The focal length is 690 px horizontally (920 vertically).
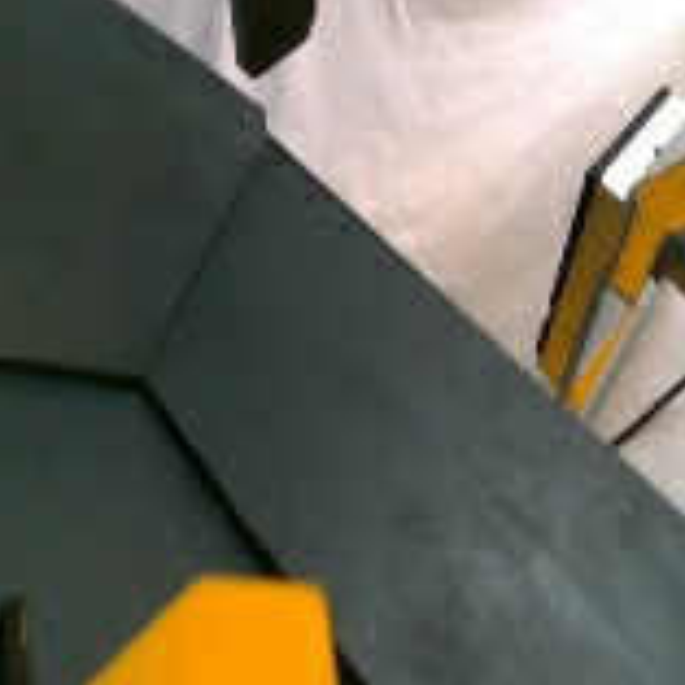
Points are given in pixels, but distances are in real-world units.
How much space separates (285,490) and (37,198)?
0.659 ft

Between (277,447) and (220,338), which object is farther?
(220,338)

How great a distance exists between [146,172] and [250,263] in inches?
3.64

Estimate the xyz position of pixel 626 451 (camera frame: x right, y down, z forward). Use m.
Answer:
(0.220, 0.063, 0.525)

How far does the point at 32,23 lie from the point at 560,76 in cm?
41.5

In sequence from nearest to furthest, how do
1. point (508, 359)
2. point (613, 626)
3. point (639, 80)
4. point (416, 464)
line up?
point (613, 626), point (416, 464), point (508, 359), point (639, 80)

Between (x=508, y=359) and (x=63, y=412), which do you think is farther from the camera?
(x=508, y=359)

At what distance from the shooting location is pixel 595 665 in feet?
1.208

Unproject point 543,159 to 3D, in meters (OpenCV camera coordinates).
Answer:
(0.169, -0.116, 0.566)

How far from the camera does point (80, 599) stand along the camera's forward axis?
0.993 ft

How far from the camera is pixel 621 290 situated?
110 mm

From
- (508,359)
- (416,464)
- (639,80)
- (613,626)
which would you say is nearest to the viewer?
(613,626)

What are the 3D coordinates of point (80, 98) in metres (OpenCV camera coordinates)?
(-0.171, -0.120, 0.446)

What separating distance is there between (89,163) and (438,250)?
0.294 metres

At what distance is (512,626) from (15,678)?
281 mm

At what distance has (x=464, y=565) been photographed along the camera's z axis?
0.398m

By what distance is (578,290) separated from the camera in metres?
0.116

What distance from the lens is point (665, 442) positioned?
51.1 cm

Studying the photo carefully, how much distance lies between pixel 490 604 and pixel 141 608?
189 mm

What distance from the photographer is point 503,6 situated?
2.097 feet

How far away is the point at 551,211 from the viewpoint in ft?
1.827

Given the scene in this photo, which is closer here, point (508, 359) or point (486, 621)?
point (486, 621)

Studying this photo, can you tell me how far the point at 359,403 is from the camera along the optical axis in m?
0.460
